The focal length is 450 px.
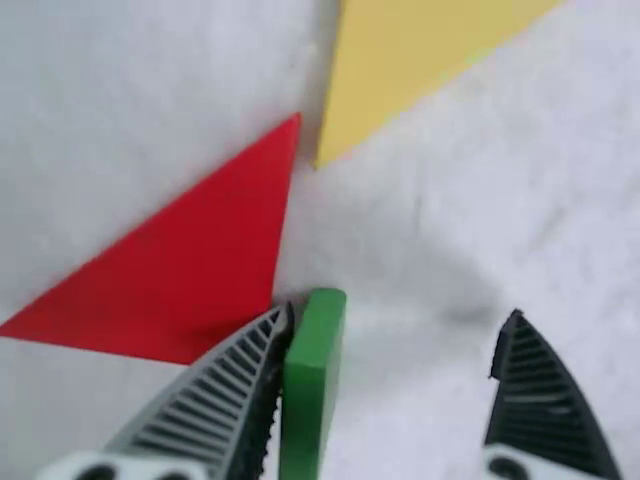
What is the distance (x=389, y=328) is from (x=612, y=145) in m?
0.07

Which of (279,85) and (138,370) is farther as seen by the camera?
(138,370)

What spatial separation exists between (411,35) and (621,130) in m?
0.06

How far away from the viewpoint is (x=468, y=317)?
11.8 centimetres

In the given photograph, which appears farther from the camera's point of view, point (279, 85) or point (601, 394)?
point (601, 394)

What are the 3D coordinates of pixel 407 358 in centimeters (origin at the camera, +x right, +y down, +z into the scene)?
(2.3, 3.2, 12.2)

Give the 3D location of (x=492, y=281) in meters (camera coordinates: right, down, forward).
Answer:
(0.043, 0.010, 0.114)

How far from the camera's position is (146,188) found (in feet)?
0.35

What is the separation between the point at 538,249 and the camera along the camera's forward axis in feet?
0.37

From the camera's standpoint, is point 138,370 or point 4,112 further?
point 138,370

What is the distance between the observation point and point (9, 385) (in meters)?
0.12

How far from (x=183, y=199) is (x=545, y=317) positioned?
0.10 meters

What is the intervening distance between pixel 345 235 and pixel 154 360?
0.194ft

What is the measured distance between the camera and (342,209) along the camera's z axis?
0.356 feet

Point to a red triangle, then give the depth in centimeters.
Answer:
(170, 270), 11.1 centimeters

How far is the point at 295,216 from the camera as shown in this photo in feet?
0.36

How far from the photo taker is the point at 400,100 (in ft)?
0.31

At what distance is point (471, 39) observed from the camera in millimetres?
90
